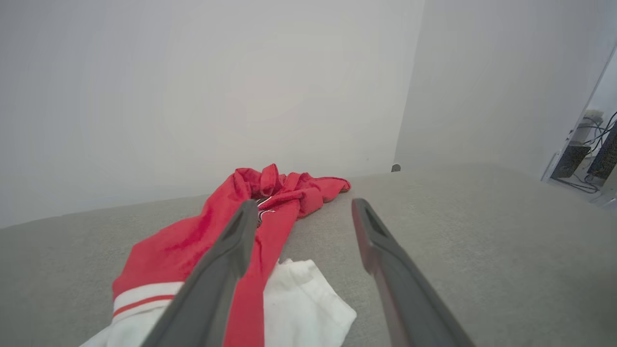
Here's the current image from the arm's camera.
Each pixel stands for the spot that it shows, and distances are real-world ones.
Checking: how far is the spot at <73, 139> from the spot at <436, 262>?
64.0 cm
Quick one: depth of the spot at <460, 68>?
72.1 cm
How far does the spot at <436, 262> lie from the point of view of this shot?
23.1 cm
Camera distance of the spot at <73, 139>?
44.3 cm
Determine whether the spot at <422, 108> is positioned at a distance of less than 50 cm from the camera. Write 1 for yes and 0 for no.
0
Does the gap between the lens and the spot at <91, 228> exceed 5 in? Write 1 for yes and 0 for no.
1
